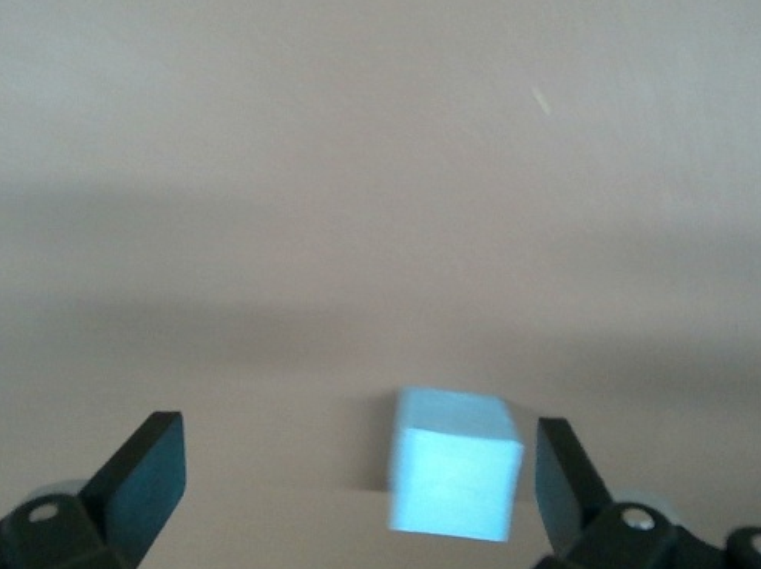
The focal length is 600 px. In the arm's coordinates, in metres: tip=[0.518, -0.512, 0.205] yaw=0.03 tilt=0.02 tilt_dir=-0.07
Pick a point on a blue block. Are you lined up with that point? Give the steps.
Blue block: at (456, 464)
Spot straight below the gripper: (376, 299)
Gap right in the image: about 0.042 m
Gap up in the image: about -0.080 m
Image right, in the arm's axes = (cos(yaw), sin(yaw)) = (cos(0.03), sin(0.03)) = (1.000, 0.030)
Image up, in the arm's axes = (-sin(yaw), cos(yaw)) = (-0.030, 1.000)
Move = gap right * image right + gap up * image up = 0.042 * (1.000, 0.030) + (-0.080) * (-0.030, 1.000) = (0.044, -0.079) m
New position = tip + move = (0.518, -0.512) + (0.044, -0.079) = (0.562, -0.591) m
Length of the move = sqrt(0.044^2 + (-0.079)^2) = 0.090 m
Lined up (within 0.02 m)? 0.090 >= 0.02, so no
